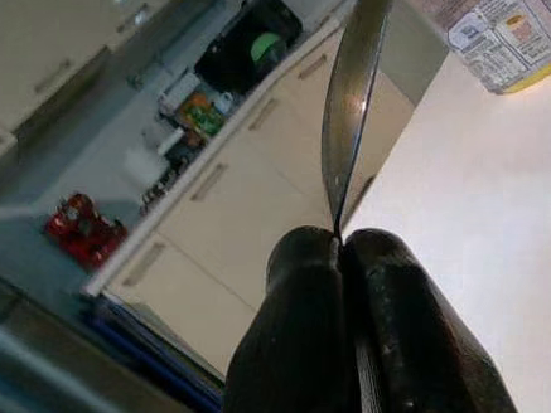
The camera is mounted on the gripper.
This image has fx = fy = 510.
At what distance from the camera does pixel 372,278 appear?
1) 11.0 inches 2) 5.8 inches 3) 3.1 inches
3)
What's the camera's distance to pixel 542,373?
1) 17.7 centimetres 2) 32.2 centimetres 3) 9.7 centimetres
1)
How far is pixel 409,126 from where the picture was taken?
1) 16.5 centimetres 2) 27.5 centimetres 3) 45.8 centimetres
3)
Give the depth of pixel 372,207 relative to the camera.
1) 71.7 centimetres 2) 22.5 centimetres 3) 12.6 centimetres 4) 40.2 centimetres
4)
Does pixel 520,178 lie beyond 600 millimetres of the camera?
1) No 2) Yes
1)
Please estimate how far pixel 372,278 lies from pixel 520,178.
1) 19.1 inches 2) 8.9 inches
2)
